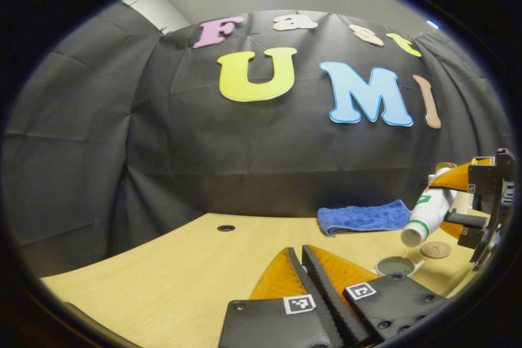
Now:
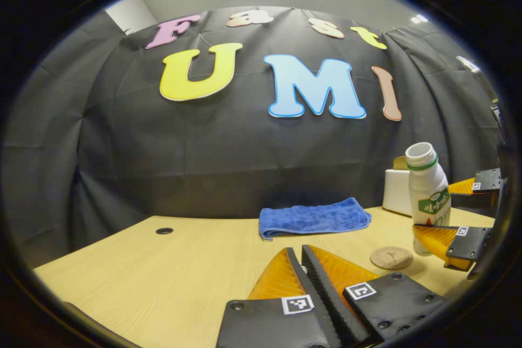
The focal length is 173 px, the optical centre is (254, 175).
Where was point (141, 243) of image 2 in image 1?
[204, 240]
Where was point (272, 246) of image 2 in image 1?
[335, 242]
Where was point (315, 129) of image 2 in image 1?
[370, 135]
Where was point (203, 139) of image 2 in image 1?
[267, 139]
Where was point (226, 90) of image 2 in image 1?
[288, 93]
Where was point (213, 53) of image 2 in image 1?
[270, 57]
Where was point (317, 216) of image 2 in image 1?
[371, 215]
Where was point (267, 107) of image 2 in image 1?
[328, 112]
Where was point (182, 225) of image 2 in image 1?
[243, 222]
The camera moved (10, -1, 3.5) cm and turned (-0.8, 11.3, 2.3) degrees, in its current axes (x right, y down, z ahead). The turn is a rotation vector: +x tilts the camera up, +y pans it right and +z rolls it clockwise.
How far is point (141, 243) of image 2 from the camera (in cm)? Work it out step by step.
Match in image 1: (204, 240)
Lens distortion: too large to triangulate
Depth by eye ≈ 37.2 cm
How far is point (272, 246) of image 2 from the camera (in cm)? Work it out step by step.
Match in image 1: (335, 242)
Lens distortion: too large to triangulate
Depth by eye ≈ 39.6 cm
